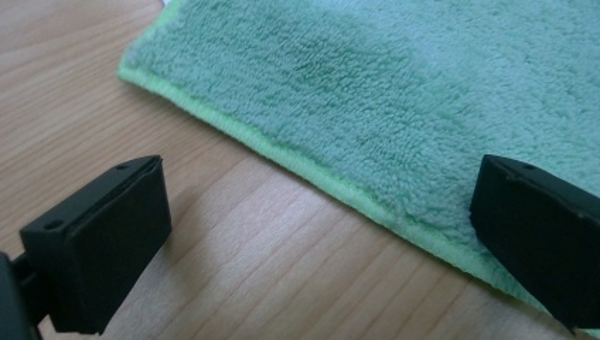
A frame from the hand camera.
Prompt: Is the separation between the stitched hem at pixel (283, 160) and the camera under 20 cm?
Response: Yes

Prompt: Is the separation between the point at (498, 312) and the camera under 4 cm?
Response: No

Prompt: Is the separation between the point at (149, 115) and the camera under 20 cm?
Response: Yes

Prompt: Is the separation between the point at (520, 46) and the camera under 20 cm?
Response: Yes

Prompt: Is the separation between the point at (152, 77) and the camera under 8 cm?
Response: No

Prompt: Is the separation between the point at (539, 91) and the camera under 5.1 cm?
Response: No

